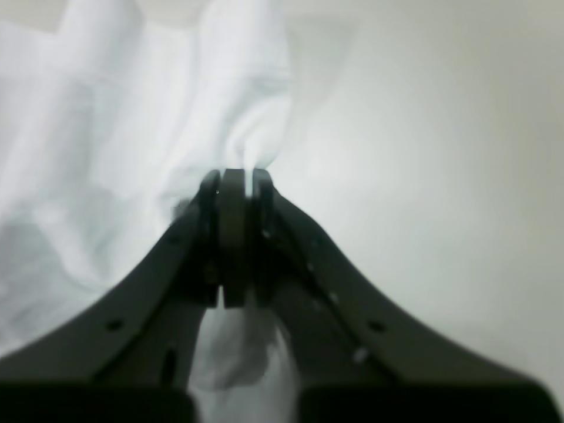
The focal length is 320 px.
Need depth of pixel (385, 353) from the camera. Reply in plain English. I'd estimate 5.2 cm.
Determine whether pixel (123, 305) is positioned at a distance of less than 10 cm from the camera. Return a boolean. True
Depth of pixel (433, 365) from the viewer? Reply in plain English. It's roughly 5.0 cm from the lens.
Estimate depth: pixel (106, 324). Reply in plain English. Close to 5.5 cm.
